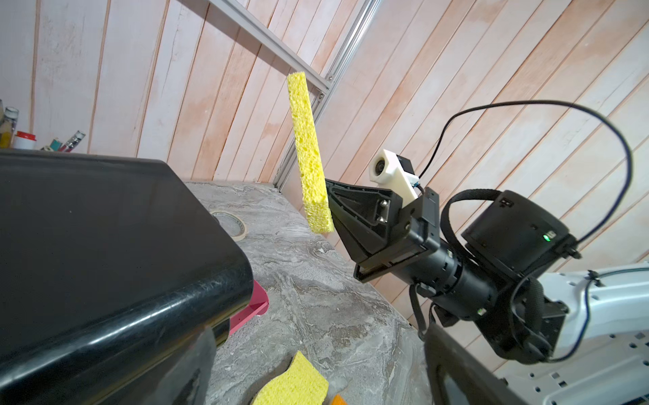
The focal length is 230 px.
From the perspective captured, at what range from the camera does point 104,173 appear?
0.632ft

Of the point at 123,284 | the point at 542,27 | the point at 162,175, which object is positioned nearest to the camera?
the point at 123,284

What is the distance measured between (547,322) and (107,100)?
2.230 ft

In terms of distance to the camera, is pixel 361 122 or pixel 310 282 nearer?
pixel 310 282

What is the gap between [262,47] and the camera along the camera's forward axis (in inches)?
21.88

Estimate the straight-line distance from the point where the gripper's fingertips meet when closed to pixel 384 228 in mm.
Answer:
113

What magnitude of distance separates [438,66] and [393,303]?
2.178ft

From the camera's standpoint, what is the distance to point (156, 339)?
0.137 m

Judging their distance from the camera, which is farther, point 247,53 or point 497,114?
point 497,114

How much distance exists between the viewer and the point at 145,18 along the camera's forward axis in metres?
0.382

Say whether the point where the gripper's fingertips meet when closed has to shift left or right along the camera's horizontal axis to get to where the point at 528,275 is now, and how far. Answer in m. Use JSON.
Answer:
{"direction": "right", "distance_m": 0.175}

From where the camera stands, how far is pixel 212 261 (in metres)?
0.181

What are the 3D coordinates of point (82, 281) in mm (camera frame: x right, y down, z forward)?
(-127, 38, 122)

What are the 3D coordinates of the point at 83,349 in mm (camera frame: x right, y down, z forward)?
(-113, 64, 109)

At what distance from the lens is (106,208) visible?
0.166 metres

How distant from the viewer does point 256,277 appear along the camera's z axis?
17.62 inches

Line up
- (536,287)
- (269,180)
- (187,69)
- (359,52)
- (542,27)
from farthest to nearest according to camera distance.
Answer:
(269,180)
(359,52)
(542,27)
(187,69)
(536,287)

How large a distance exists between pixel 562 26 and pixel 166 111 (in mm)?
890

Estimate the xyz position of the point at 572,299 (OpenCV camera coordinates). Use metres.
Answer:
(0.243, 0.082, 0.216)

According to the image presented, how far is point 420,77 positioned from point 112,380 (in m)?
0.791

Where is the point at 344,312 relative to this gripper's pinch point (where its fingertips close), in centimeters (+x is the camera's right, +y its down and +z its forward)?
(5.8, 17.1, 41.4)

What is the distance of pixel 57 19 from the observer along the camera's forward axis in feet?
1.047

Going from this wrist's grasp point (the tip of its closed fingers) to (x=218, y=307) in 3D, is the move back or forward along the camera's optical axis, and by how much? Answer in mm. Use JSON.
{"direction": "forward", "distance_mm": 79}

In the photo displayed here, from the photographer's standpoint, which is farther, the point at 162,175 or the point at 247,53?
the point at 247,53

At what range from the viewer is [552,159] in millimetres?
532

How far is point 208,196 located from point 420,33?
0.713m

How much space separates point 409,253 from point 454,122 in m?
0.591
